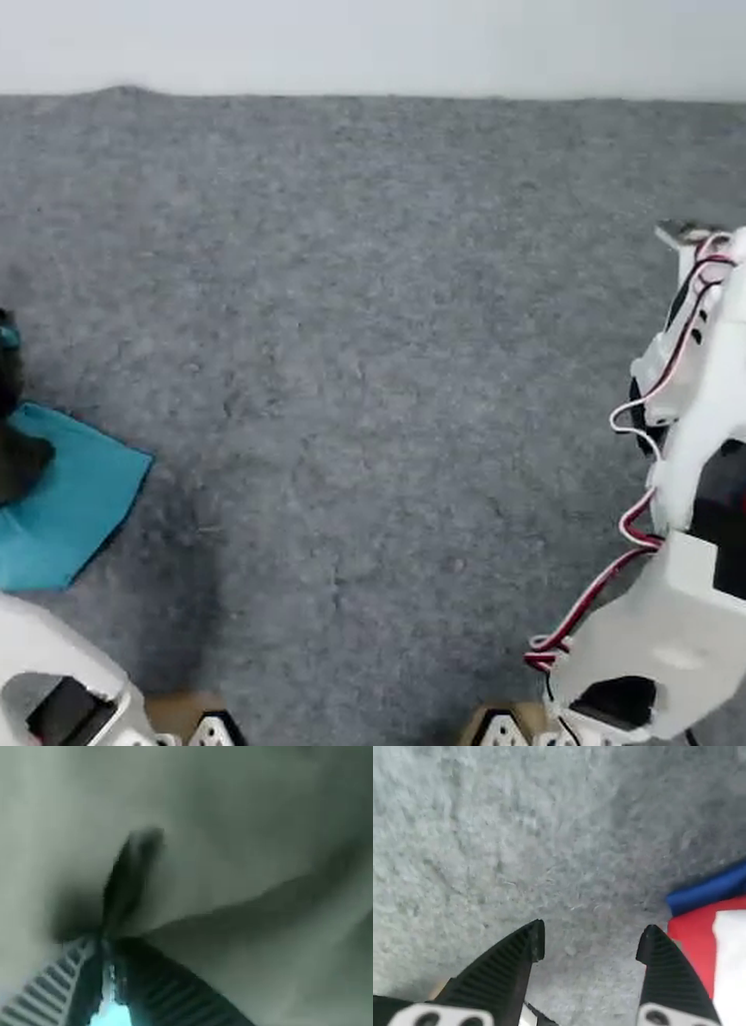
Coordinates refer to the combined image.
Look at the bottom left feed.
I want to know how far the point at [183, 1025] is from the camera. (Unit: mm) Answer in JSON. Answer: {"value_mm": 105}
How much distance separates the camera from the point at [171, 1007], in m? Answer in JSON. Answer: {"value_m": 0.111}
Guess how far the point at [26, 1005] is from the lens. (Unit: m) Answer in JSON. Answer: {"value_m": 0.104}
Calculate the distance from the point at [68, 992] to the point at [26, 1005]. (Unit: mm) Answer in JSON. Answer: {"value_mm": 10}
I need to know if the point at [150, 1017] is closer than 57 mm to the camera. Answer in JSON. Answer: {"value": false}
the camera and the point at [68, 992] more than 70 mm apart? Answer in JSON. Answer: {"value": true}
